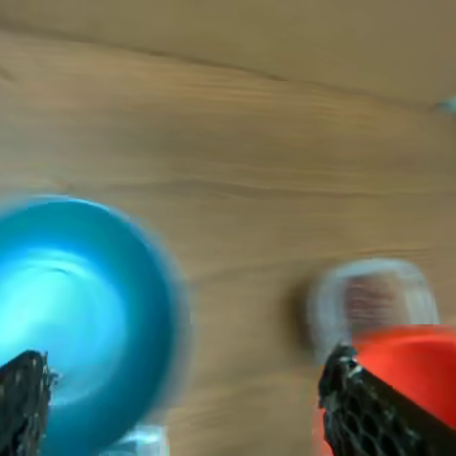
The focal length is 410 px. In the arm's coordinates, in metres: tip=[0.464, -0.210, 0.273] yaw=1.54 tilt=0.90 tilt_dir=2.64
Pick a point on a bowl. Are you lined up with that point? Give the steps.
Bowl: pixel (39, 318)
Spot straight below the gripper: (14, 363)
Offset right in the image ≈ 0.008 m
Offset up in the image ≈ 0.032 m
Image right, in the arm's axes = (cos(yaw), sin(yaw)) = (cos(1.54), sin(1.54)) = (0.031, 1.000)
Image up, in the arm's axes = (-sin(yaw), cos(yaw)) = (-1.000, 0.031)
Move = offset right × image right + offset up × image up = 0.008 × (0.031, 1.000) + 0.032 × (-1.000, 0.031) = (-0.032, 0.009) m
Target = tip + move = (0.464, -0.210) + (-0.032, 0.009) = (0.432, -0.201) m
Distance to move = √((-0.032)² + 0.009²) = 0.033 m
Lined up (within 0.02 m)? 0.033 ≥ 0.02, so no
